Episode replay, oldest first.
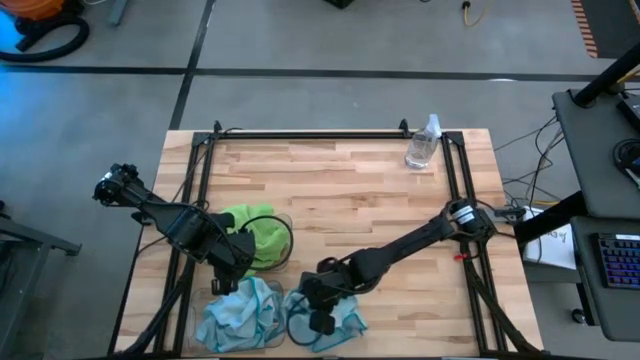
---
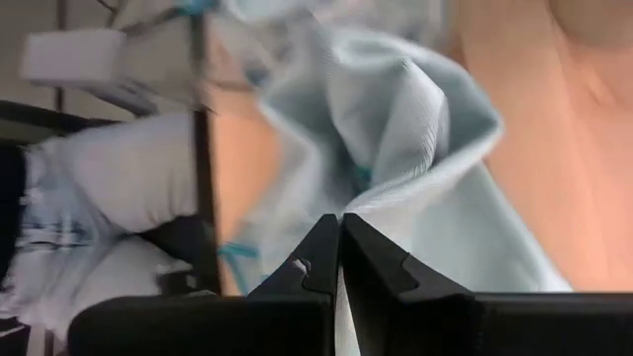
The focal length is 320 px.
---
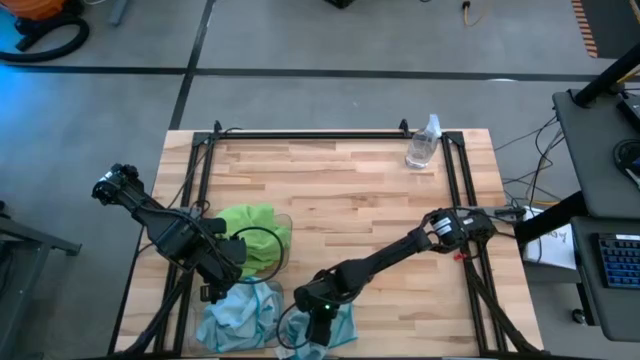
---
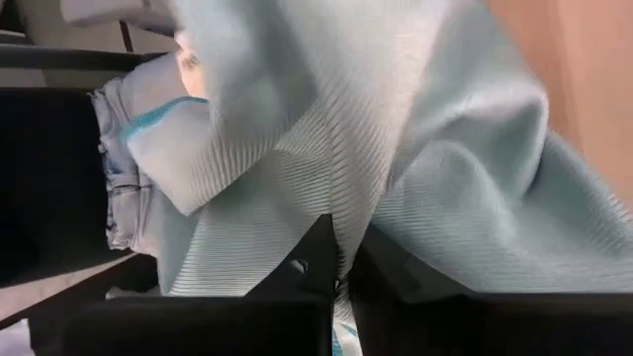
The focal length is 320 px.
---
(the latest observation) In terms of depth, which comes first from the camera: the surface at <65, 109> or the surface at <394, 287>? The surface at <394, 287>
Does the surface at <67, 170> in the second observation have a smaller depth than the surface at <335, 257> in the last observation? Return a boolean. False
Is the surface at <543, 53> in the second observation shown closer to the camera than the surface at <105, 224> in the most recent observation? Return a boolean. True
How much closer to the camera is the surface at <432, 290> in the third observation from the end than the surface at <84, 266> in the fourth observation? 0.535 m
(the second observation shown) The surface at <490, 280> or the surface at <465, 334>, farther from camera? The surface at <490, 280>
